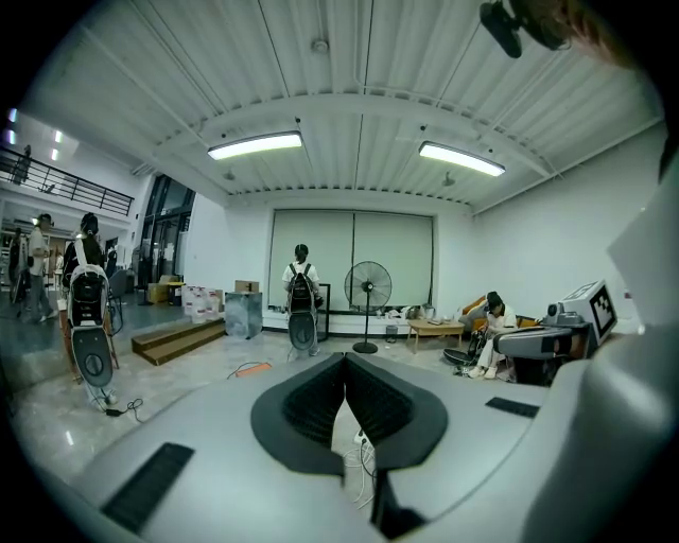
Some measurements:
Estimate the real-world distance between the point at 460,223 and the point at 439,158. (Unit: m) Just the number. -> 2.30
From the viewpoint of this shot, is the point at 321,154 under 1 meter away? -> no
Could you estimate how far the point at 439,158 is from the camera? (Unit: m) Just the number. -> 1.42
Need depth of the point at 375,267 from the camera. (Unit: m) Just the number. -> 2.55
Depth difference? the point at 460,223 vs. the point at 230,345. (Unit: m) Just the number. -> 0.85
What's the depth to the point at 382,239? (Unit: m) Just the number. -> 3.32
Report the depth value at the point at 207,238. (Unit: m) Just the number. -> 3.26
